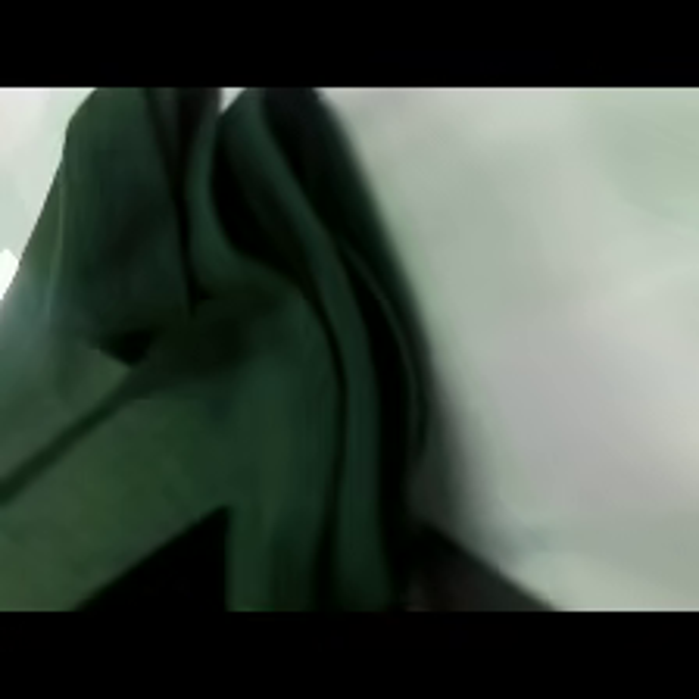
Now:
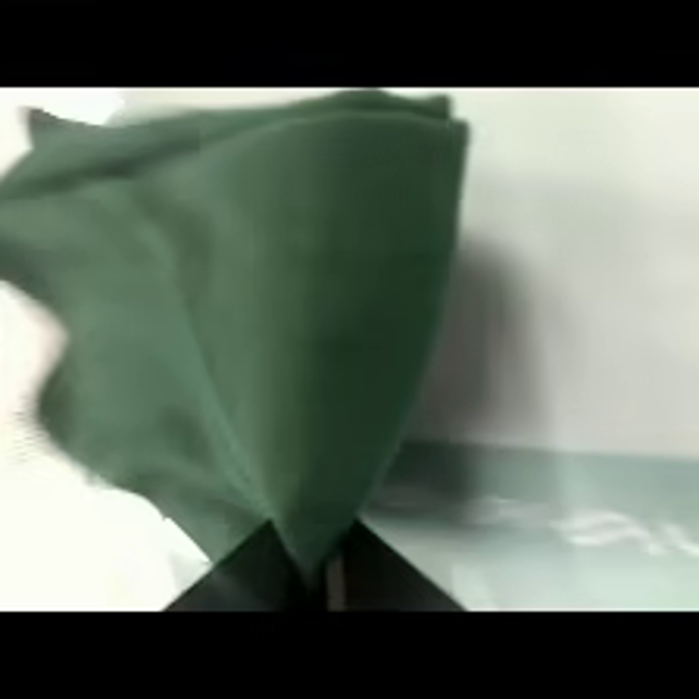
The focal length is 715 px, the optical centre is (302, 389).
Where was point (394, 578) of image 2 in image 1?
on the gripper
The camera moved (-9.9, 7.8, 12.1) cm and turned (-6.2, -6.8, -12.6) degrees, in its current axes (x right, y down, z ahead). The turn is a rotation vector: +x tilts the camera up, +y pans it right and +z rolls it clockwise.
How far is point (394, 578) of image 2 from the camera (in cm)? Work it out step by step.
Same point in image 1: it moves with the camera, so can't triangulate
Estimated depth ≈ 14.4 cm
